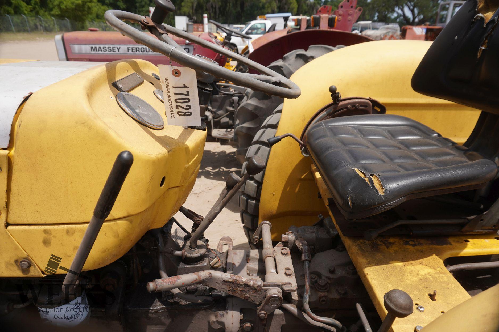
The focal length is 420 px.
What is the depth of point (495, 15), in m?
1.350
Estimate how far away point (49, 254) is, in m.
1.030
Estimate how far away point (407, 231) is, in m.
1.307
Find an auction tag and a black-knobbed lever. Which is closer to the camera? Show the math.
Auction tag: pixel (180, 96), depth ~ 109.6 cm
Black-knobbed lever: pixel (99, 216), depth ~ 86.7 cm
Depths: 86.7 < 109.6
Closer: black-knobbed lever
